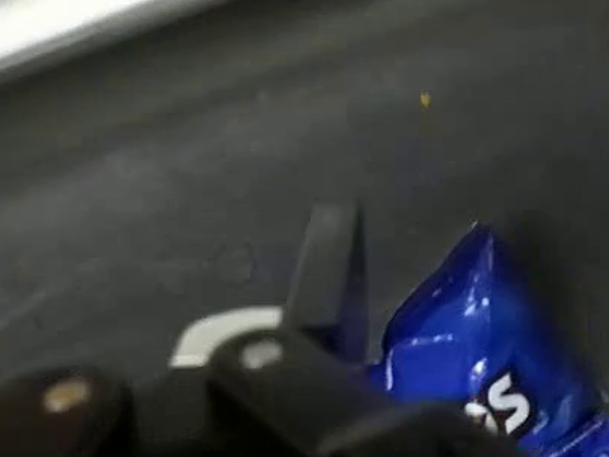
Distance from camera to the packet @ (496,352): does it exceed 80 centimetres? (yes/no)

No

Quick one: depth of point (585,376)? No need to be exact.

38 centimetres

Depth to point (593,100), please. No need to be exact.

36 centimetres

Depth estimate for point (70,172), please. No need to be exact.

40 centimetres

Give me the range from the camera to point (56,276). No need to be exact.

42 centimetres

What depth would a depth sensor at the camera report for point (584,230)? No need to be exact.

37 centimetres

In the actual world, point (403,153) is how far from the packet @ (496,352)? No need to be exact.

7 centimetres

